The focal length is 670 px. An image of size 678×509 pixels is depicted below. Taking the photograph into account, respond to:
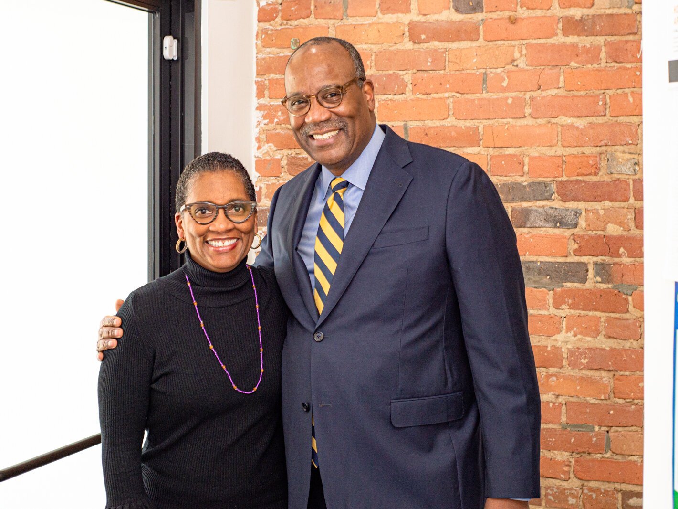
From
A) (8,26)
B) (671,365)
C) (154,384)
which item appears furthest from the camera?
(8,26)

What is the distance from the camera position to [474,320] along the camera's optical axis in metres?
1.49

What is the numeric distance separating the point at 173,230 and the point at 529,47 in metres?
1.43

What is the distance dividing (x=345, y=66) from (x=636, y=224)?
1.23 metres

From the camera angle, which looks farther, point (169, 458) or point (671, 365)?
point (169, 458)

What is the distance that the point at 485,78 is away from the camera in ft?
7.81

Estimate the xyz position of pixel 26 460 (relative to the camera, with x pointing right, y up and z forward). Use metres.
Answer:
(-0.87, -0.58, 1.87)

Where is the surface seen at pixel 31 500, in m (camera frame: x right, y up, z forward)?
(-0.90, -0.72, 1.95)

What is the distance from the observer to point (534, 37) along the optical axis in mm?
2339

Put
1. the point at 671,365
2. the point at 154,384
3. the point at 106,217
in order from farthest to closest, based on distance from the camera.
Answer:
the point at 106,217, the point at 154,384, the point at 671,365

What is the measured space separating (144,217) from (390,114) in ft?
3.19

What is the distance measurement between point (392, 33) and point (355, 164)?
978 mm

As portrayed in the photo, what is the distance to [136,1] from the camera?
7.45 ft

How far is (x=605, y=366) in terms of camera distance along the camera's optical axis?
2321 millimetres

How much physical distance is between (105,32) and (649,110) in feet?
5.83

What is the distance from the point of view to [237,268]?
5.37 feet

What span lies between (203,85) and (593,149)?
55.0 inches

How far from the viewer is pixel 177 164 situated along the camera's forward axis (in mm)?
2426

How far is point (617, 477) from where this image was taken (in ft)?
7.65

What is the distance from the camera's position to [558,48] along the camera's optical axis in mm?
2319

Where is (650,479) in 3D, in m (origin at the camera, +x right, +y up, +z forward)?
(0.50, -0.36, 1.07)

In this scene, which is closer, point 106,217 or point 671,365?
point 671,365

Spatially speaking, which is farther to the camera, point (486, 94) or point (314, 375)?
point (486, 94)
